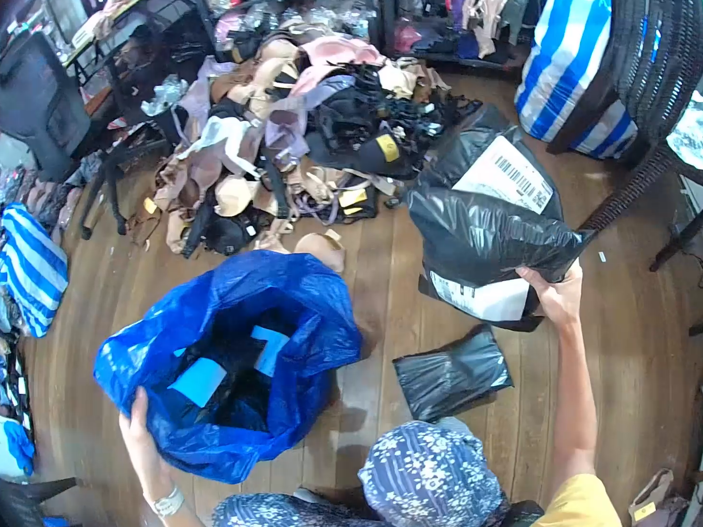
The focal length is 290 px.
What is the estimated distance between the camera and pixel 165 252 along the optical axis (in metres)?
0.858

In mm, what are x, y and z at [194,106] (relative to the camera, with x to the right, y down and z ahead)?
(-581, -551, 831)

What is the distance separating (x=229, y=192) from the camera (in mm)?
780

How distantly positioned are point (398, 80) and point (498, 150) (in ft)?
2.367

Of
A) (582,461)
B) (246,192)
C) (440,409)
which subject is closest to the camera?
(582,461)

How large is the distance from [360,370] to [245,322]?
0.917ft

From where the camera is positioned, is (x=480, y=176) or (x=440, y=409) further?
(x=440, y=409)

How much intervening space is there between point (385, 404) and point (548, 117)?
97.6cm

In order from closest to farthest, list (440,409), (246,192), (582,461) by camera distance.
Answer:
(582,461) < (440,409) < (246,192)

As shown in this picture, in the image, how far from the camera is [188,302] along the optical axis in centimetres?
40.6

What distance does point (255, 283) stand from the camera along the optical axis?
1.621ft

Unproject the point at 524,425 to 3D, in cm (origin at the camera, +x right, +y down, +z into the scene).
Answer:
(37.8, 37.5, 50.3)

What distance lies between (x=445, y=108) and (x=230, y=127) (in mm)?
698

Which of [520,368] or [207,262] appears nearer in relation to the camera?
[520,368]

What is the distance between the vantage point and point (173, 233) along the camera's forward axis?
2.782ft

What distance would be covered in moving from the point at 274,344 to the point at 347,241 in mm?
327

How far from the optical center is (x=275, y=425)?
43.0 cm

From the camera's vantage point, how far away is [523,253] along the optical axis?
0.272 meters

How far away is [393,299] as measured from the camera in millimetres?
684

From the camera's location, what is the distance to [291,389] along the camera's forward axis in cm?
51.9

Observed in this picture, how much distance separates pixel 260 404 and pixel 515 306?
510mm

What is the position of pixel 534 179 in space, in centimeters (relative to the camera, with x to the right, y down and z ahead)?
(20.5, -9.6, 27.5)
